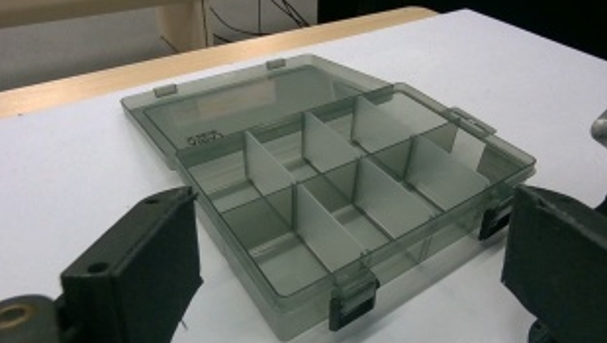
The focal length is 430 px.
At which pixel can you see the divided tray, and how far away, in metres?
(345, 189), 0.276 metres

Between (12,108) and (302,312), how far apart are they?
1.227ft

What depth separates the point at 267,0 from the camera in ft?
8.320

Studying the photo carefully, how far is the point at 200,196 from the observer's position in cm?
24.2

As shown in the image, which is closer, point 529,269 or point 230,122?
point 529,269

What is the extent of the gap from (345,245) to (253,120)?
7.38 inches

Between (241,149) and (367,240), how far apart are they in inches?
4.13

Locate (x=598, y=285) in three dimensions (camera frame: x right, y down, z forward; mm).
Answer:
(52, 20, 72)

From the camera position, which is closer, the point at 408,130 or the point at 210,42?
the point at 408,130

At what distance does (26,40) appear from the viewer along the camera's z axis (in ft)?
6.985

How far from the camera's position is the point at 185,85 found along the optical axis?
0.410 m

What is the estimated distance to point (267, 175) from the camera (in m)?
0.276

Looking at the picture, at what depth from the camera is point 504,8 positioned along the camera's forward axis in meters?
1.118

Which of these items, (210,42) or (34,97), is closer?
(34,97)

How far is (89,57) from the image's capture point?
6.605ft

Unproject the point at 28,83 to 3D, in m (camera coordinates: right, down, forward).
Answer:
(-1.139, -0.365, 1.802)

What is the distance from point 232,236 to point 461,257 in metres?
0.143

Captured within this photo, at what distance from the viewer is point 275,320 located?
0.664 ft
